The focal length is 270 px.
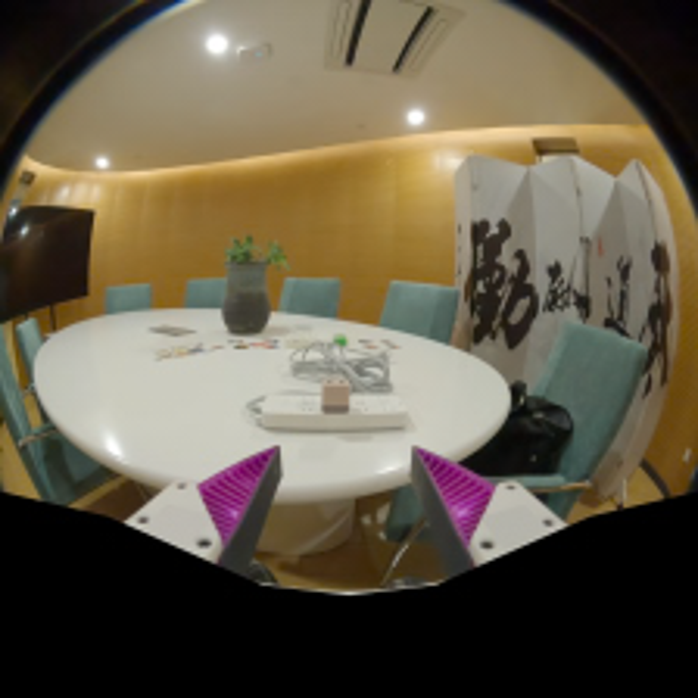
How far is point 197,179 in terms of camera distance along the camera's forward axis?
274.2cm

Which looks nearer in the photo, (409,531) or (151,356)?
(409,531)

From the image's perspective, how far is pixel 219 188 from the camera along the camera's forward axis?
291.9 centimetres

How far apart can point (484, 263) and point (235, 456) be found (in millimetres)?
1552

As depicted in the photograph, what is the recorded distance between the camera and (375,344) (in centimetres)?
95.8

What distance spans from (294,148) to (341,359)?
3249 millimetres

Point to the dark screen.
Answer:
(45,257)

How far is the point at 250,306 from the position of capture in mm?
975

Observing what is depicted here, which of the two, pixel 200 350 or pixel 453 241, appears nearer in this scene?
pixel 200 350

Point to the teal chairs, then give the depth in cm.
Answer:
(313, 300), 196.9 cm

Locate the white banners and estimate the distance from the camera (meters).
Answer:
[562, 266], 1.071 meters

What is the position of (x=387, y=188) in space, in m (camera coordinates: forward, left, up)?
(2.632, -0.427, 1.764)

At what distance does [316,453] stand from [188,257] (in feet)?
12.062

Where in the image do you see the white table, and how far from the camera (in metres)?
(188, 400), 0.443 metres

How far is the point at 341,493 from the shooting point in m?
0.277

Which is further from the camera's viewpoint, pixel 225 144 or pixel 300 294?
pixel 225 144

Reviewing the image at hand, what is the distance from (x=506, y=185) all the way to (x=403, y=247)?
157.0cm

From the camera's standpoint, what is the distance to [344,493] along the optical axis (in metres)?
0.278

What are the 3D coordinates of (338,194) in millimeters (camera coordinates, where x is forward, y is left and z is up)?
(2862, 133, 1809)

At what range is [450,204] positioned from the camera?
91.70 inches

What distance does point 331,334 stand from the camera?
1078mm
